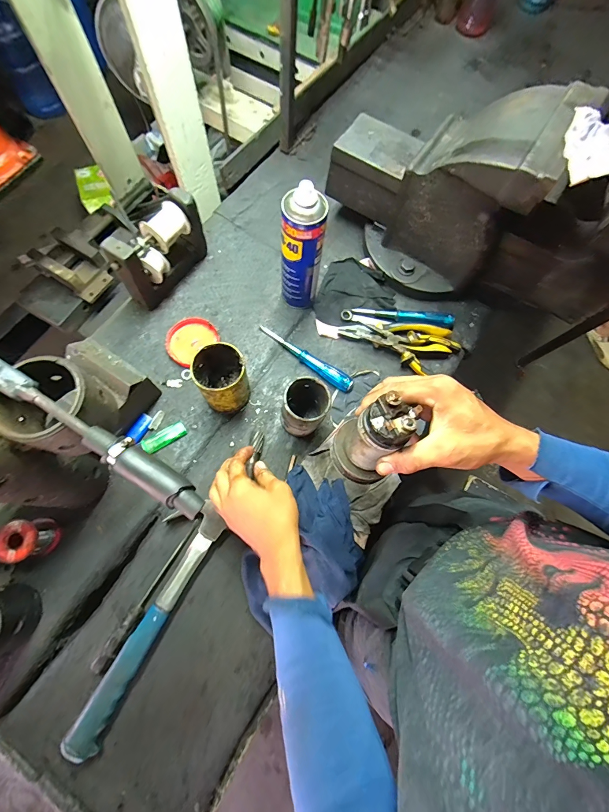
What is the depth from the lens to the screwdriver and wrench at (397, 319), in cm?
63.9
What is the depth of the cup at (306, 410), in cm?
53.1
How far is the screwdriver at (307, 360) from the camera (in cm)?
60.6
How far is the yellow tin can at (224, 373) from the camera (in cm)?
53.1
